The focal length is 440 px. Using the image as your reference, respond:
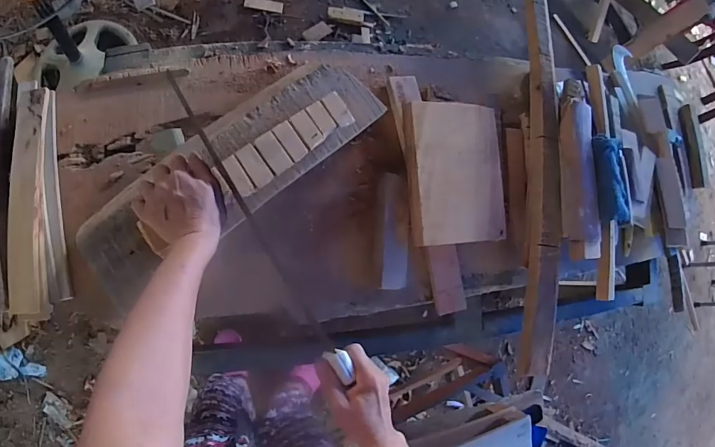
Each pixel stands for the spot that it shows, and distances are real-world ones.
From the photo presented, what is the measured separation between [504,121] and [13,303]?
2.779ft

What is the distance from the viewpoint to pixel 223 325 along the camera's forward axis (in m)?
1.186

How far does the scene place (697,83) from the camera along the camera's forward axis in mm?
2066

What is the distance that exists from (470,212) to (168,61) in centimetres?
51.9

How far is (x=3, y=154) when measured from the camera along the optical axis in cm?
47.9

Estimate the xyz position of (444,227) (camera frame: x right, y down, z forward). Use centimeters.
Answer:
(12.6, 0.5, 62.3)

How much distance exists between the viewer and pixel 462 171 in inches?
25.18

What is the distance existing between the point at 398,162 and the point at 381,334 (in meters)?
0.269

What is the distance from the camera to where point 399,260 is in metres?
0.634

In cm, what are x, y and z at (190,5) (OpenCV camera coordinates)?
(-54.2, -74.0, 125.9)

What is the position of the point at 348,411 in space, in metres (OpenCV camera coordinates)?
(-0.008, 0.207, 0.452)

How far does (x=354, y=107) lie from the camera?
580mm

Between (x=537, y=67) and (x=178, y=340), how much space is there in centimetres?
71.0

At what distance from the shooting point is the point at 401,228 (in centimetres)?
63.7

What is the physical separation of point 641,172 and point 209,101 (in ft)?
2.584

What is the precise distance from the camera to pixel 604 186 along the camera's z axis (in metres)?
0.642

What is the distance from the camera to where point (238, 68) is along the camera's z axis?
63.0cm

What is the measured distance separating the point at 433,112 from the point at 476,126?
2.92 inches
